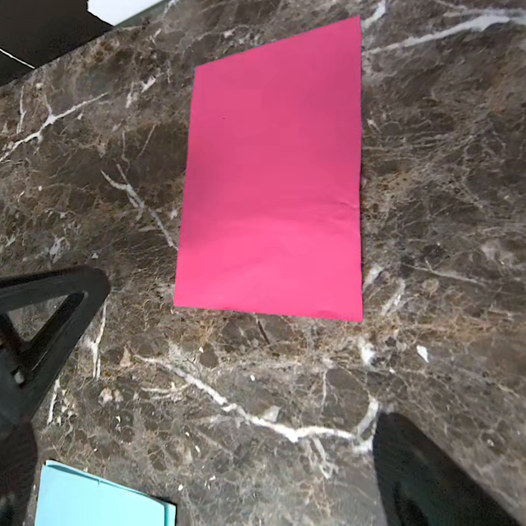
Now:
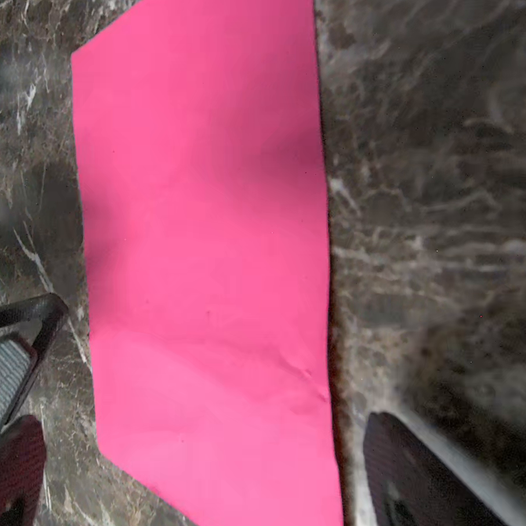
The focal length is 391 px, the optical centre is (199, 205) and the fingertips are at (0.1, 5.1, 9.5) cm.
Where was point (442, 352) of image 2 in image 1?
[411, 177]
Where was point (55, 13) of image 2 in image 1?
[188, 39]
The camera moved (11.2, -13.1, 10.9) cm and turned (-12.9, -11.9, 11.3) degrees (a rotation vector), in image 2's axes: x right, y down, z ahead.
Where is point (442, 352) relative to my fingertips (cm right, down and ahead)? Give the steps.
Match in image 1: (411, 177)
Lens distortion: small
With the camera's turn undone = (411, 177) rotated by (12.9, 11.9, -11.3) degrees = (527, 13)
Disparity in y = 13 - 352 = -339 px
Pixels from centre = 13 - 205 = -192 px
Depth = (focal length * move down - pixels from centre * move ahead) / disparity = (391 * (-13.1) - (-192) * 10.9) / (-339) = (-5122.1 - (-2092.8)) / (-339) = -3029.3 / (-339) = 8.9 cm
Right of the camera ≈ 5.6 cm
Down from the camera ≈ 3.1 cm
Offset = (right, down, depth) - fingertips = (5.6, 3.1, 8.9) - (0.1, 5.1, 9.5) = (5.5, -2.0, -0.6) cm
Between the fingers? no
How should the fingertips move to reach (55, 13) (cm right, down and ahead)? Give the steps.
Match in image 1: (188, 39)
Lens distortion: small
With the camera's turn undone = (188, 39) rotated by (12.9, 11.9, -11.3) degrees = (227, -82)
Disparity in x = 227 - 55 = 172 px
Pixels from centre = 227 - 199 = 28 px
Depth = (focal length * move right - pixels from centre * move ahead) / disparity = (391 * 11.2 - 28 * 10.9) / 172 = (4379.2 - 305.2) / 172 = 4074 / 172 = 23.7 cm
Right of the camera ≈ -8.7 cm
Down from the camera ≈ -10.9 cm
Offset = (right, down, depth) - fingertips = (-8.7, -10.9, 23.7) - (0.1, 5.1, 9.5) = (-8.8, -16.0, 14.2) cm
Between the fingers? no
